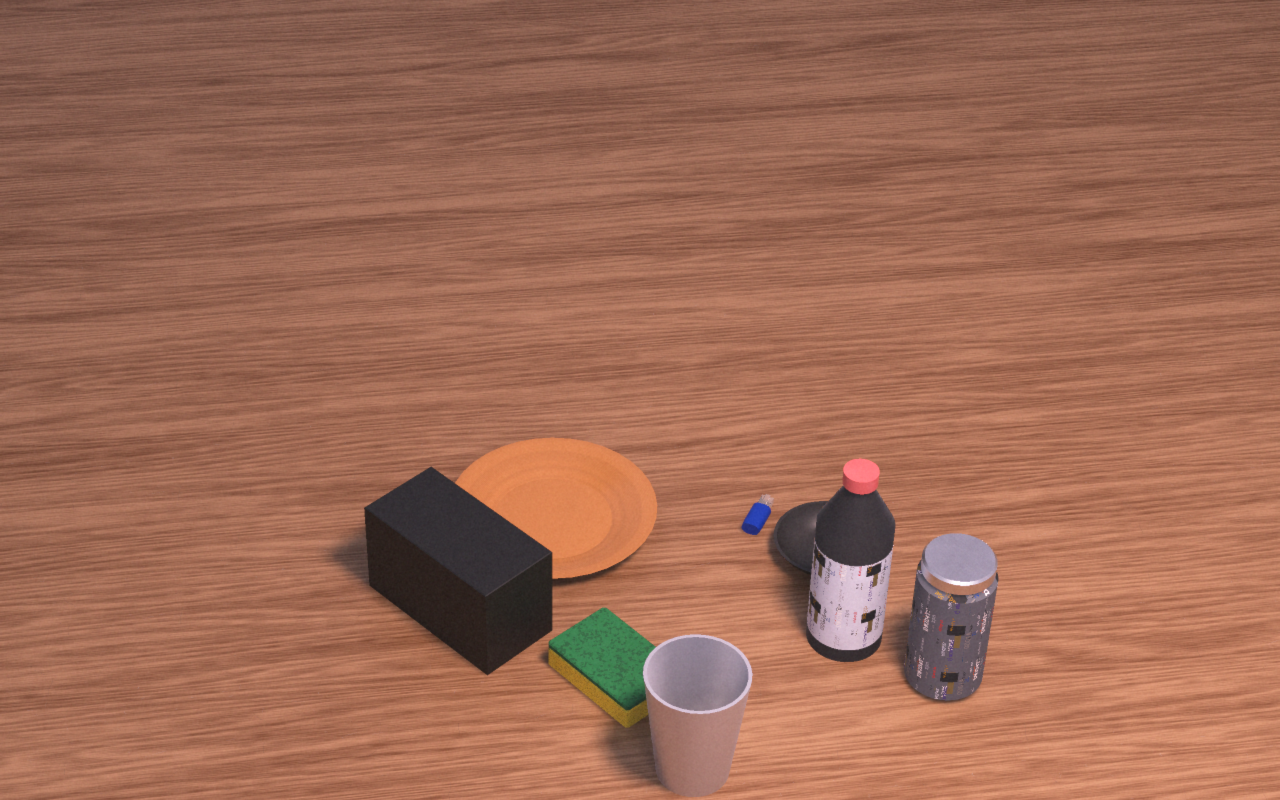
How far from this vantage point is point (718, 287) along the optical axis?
8.244 feet

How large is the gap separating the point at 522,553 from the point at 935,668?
36.3cm

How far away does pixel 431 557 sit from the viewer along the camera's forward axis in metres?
2.053

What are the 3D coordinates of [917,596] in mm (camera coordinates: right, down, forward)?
(232, 164, 2015)

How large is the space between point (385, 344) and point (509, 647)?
18.14 inches

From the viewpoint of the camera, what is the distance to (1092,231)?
2605 millimetres

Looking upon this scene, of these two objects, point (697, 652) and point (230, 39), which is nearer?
point (697, 652)

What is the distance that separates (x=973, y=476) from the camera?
2292 millimetres

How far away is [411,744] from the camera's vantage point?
79.35 inches

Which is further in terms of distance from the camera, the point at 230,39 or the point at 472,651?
the point at 230,39

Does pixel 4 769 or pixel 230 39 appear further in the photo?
pixel 230 39

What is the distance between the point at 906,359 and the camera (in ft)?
7.963

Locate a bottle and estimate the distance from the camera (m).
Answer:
(851, 568), 2.028 m

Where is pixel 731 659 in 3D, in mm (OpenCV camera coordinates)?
(74, 211, 1958)

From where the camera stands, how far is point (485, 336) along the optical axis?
2.441 metres

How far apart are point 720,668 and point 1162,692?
402 mm

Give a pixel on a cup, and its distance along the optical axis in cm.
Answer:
(695, 685), 198.8 cm

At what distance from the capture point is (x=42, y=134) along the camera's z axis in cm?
270.4

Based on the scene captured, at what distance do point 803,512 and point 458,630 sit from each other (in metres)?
0.352
